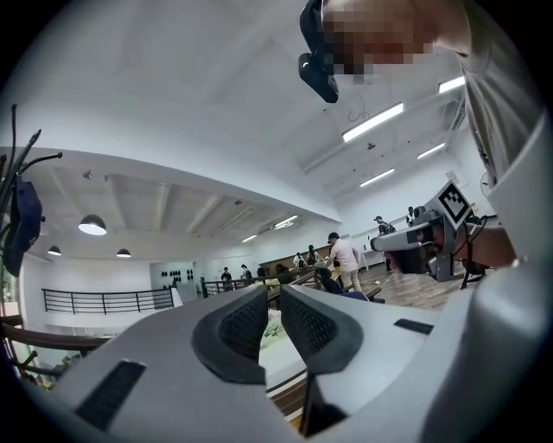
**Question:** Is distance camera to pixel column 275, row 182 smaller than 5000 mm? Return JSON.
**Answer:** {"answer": true}

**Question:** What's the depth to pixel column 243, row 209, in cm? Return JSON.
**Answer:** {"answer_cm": 457.3}

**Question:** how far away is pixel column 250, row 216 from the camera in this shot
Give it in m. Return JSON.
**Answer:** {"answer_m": 5.026}

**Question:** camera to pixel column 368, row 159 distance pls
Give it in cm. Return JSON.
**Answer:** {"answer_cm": 330.1}

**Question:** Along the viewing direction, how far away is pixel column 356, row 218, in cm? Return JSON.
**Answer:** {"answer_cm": 457.4}

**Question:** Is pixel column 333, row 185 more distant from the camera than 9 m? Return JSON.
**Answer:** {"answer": false}

